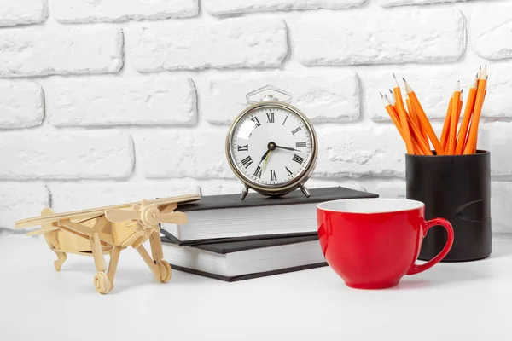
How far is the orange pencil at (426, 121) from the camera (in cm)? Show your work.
Opposite edges: (403, 78), (441, 155)
Actual size across the line of sight ≈ 9.5 cm
Size in pixels = √((441 − 403)² + (155 − 78)²) = 86 px
Focal length ≈ 1370 px
Distance from the camera = focal length × actual size / size in pixels = 1370 × 9.5 / 86 = 151.3 cm
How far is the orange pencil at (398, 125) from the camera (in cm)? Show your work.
Opposite edges: (385, 93), (417, 154)
Actual size across the line of sight ≈ 7.7 cm
Size in pixels = √((417 − 385)² + (154 − 93)²) = 69 px
Distance from the camera = focal length × actual size / size in pixels = 1370 × 7.7 / 69 = 152.9 cm
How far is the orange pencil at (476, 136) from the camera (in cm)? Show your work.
Opposite edges: (487, 76), (474, 153)
Actual size across the line of sight ≈ 8.6 cm
Size in pixels = √((487 − 474)² + (153 − 76)²) = 78 px
Distance from the camera = focal length × actual size / size in pixels = 1370 × 8.6 / 78 = 151.1 cm
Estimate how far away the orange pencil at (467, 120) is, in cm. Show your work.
Opposite edges: (476, 78), (458, 154)
Actual size across the line of sight ≈ 8.6 cm
Size in pixels = √((476 − 458)² + (154 − 78)²) = 78 px
Distance from the camera = focal length × actual size / size in pixels = 1370 × 8.6 / 78 = 151.1 cm
